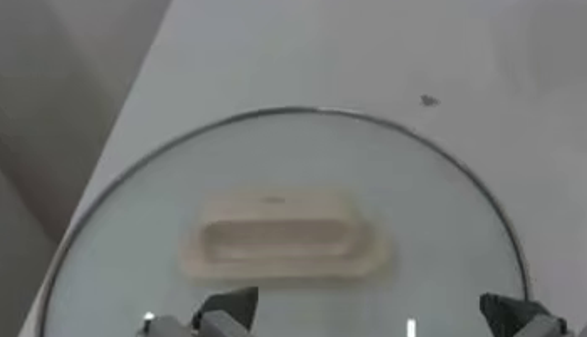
> Do you think the white handle located at [282, 233] or the surface at [106, 166] is closer to the camera?
A) the surface at [106, 166]
B) the white handle located at [282, 233]
B
> Do you think the surface at [247, 212] or the surface at [535, 25] is closer to the camera?
A) the surface at [247, 212]
B) the surface at [535, 25]
A
> Do you think the surface at [254, 280] or the surface at [421, 17] is closer to the camera?
A) the surface at [254, 280]
B) the surface at [421, 17]
A
> Do you think the surface at [334, 148] or the surface at [566, 44] is closer to the camera?
A) the surface at [334, 148]
B) the surface at [566, 44]
A
